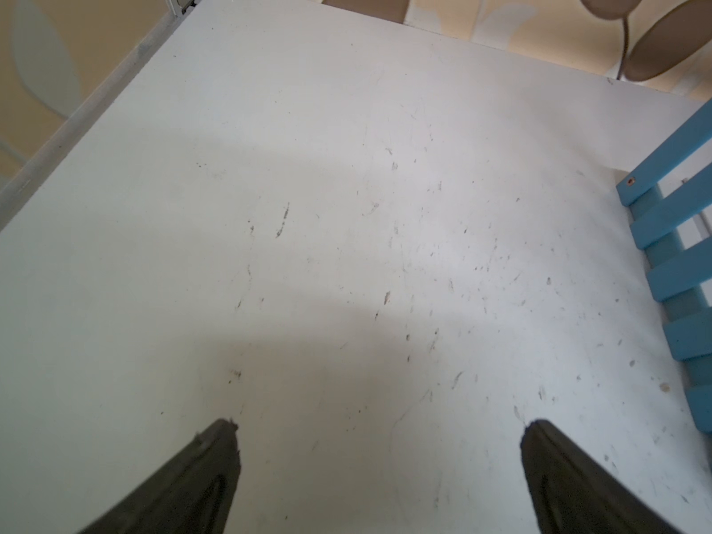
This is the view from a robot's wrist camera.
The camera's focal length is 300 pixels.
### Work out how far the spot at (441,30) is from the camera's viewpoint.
That's 335 millimeters.

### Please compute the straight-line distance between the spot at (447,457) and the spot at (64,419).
162 millimeters

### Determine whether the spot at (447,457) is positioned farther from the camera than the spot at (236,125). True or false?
false

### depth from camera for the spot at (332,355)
Somewhere near 152 millimeters.

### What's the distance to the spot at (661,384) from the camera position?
That's 156 millimeters.

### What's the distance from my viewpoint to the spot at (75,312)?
Maybe 154 millimeters.

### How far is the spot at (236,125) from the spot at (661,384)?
Around 310 millimeters.

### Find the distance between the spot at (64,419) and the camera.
Roughly 134 millimeters.

